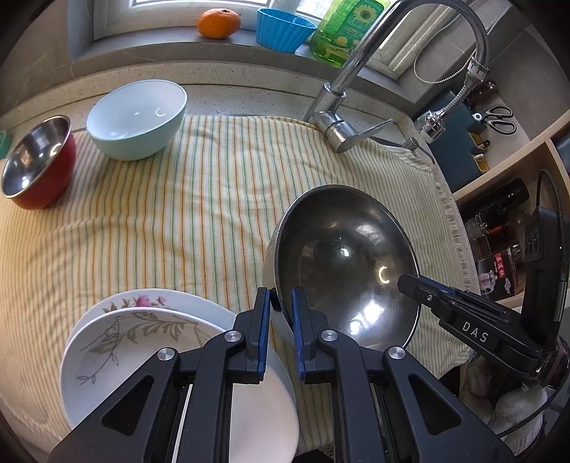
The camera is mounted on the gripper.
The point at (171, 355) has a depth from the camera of 6.3 cm.
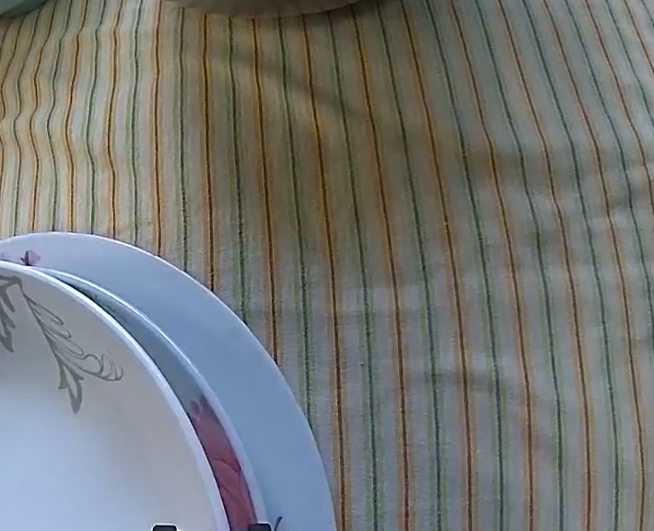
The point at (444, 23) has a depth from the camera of 19.6 cm.
